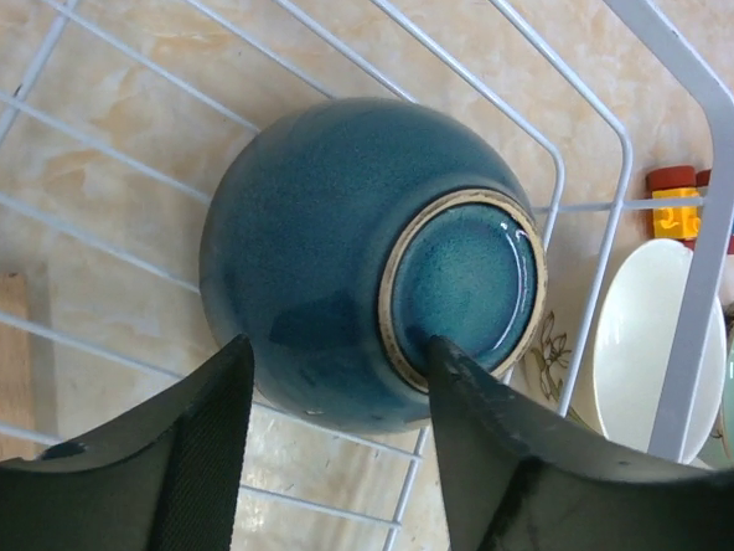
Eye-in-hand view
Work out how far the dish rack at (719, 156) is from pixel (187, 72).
Approximately 20.2 cm.

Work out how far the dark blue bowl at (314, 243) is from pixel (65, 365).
Approximately 10.4 cm.

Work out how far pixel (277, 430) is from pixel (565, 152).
Approximately 23.4 cm.

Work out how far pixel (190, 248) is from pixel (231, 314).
Approximately 5.2 cm.

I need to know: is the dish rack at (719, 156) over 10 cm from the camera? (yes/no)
Yes.

